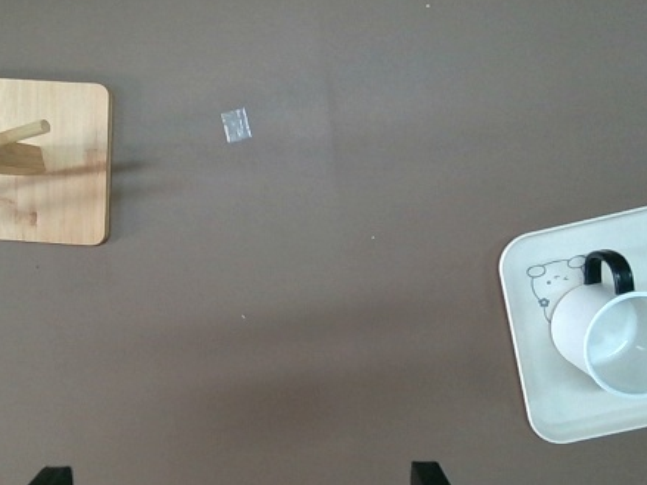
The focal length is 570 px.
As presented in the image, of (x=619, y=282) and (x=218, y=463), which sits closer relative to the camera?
(x=619, y=282)

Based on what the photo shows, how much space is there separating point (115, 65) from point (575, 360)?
530 millimetres

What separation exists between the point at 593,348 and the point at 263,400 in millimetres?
338

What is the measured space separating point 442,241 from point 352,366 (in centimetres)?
15.5

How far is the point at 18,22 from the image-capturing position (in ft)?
1.80

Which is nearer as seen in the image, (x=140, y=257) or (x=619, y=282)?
(x=619, y=282)

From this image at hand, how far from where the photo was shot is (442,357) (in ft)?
1.92

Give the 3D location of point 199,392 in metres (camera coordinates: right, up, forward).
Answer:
(-0.129, -0.156, 0.579)

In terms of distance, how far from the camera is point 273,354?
1.901ft

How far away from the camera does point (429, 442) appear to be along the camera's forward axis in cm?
59.1

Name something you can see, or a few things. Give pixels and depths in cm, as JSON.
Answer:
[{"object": "cup", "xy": [622, 341], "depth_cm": 59.2}, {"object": "small scrap", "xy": [236, 126], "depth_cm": 56.4}, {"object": "tray", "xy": [529, 271], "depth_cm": 58.1}]

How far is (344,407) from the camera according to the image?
58.5 centimetres

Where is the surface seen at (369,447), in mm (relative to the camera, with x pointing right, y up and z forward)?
(47, -212, 589)

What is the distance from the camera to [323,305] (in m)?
0.58

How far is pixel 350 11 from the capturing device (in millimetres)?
561

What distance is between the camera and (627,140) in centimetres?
57.9

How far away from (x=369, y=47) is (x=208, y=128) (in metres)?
0.17
